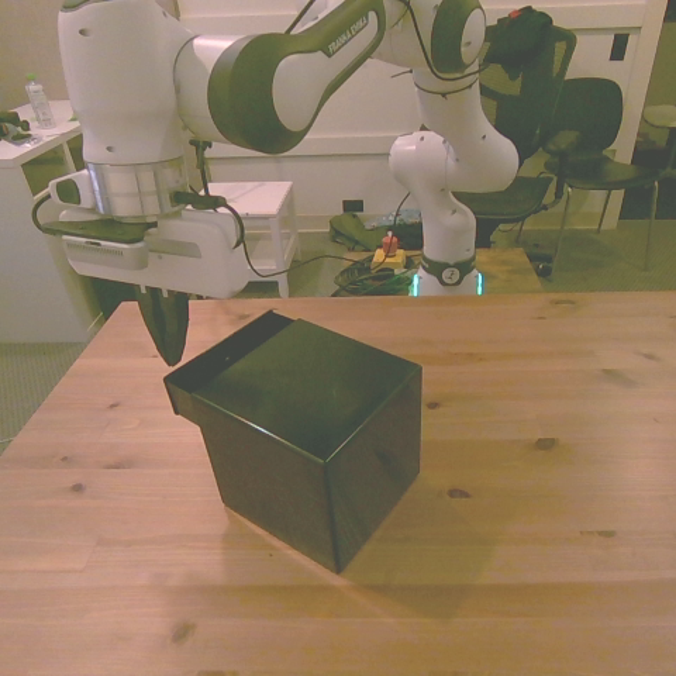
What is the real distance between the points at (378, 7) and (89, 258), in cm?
40.0
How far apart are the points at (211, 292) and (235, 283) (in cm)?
2.6
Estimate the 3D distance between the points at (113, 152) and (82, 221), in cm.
10.9
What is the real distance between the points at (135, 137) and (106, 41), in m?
0.072
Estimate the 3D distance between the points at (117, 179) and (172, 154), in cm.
5.2
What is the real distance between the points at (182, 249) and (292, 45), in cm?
20.5
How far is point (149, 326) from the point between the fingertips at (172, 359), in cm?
4.8
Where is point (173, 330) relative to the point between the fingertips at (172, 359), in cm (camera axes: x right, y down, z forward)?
1.3, -3.2, -3.3
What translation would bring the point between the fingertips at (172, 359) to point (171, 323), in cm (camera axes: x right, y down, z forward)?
1.3, -4.0, -4.0
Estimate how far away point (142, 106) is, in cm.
45.6
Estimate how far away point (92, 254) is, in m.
0.557
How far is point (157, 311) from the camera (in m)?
0.574
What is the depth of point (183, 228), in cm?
50.2
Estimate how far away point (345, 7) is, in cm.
53.6
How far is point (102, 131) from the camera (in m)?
0.460
